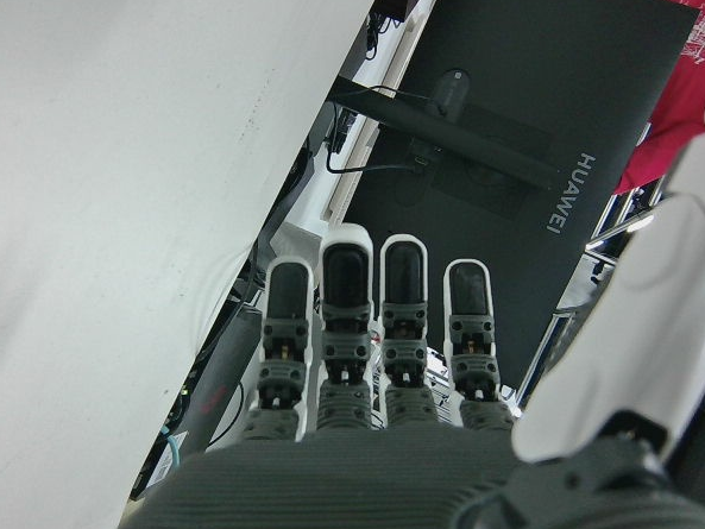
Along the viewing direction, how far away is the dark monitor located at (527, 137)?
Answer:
approximately 71.3 cm
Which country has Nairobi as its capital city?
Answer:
Kenya
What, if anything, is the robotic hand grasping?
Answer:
The robotic hand is not grasping anything.
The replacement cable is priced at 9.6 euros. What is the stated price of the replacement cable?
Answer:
9.6 euros
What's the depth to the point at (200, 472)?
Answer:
approximately 8.6 cm
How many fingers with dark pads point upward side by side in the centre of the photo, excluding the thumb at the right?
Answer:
Four fingers
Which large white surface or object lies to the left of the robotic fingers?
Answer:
A large, plain white surface resembling a tabletop is to the left of the fingers.
